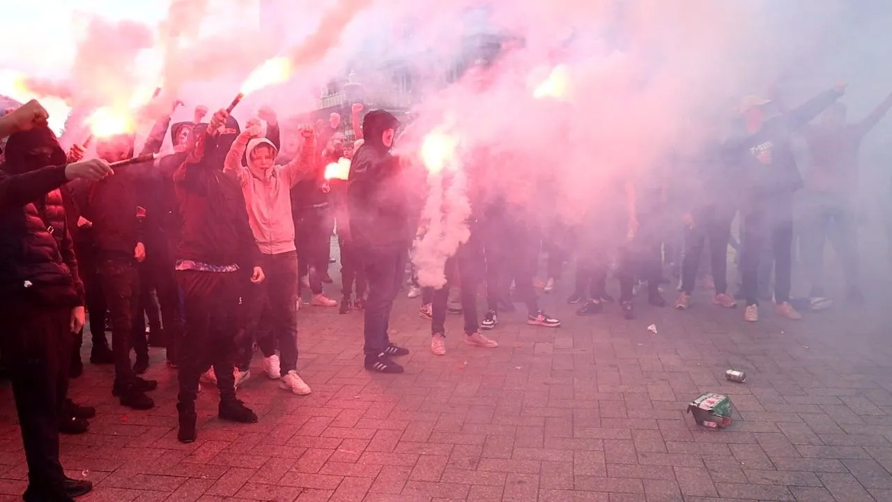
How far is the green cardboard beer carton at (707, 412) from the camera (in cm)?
371.7
